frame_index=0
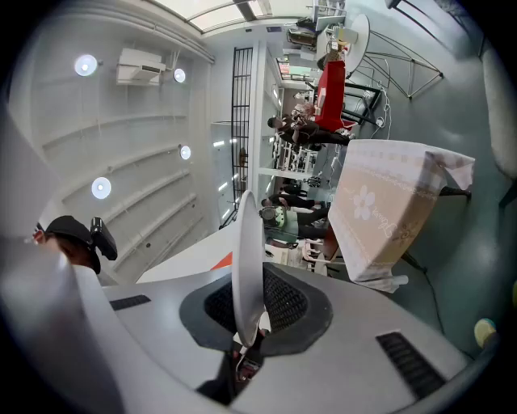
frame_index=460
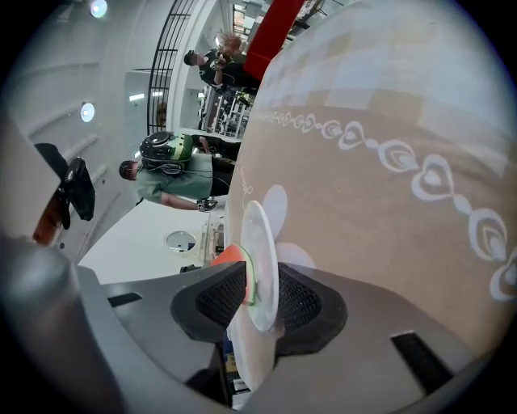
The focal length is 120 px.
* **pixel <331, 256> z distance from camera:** 0.2 feet
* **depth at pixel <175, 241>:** 6.7 feet
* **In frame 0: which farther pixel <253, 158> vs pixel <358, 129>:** pixel <253, 158>
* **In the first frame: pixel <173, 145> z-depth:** 14.9 feet
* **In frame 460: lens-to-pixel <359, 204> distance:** 0.2 feet
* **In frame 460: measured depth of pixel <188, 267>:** 4.2 feet
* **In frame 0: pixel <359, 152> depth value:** 1.8 feet
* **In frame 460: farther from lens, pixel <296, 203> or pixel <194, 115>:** pixel <194, 115>
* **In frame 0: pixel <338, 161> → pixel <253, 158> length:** 11.4 feet
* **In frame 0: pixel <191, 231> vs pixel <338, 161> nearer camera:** pixel <338, 161>
